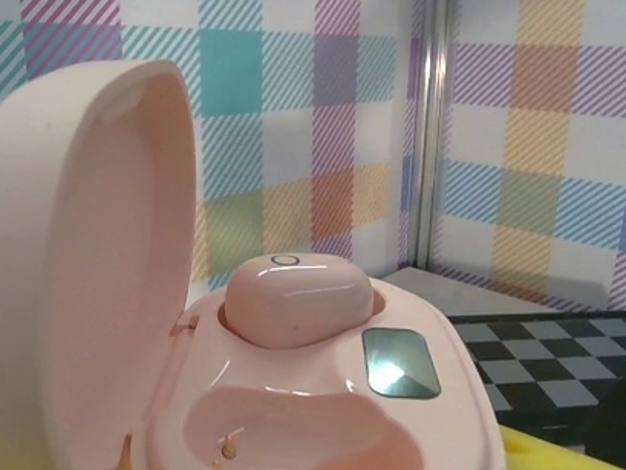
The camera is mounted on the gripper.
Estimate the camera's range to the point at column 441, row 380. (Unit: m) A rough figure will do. roughly 0.07 m
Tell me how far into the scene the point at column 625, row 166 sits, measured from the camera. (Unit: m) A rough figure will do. roughly 0.78 m
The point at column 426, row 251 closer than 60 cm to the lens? no
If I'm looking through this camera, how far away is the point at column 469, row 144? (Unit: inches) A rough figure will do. roughly 36 in
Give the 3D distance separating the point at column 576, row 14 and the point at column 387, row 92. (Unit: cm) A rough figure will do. roughly 27 cm
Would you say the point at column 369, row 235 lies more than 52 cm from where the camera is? yes
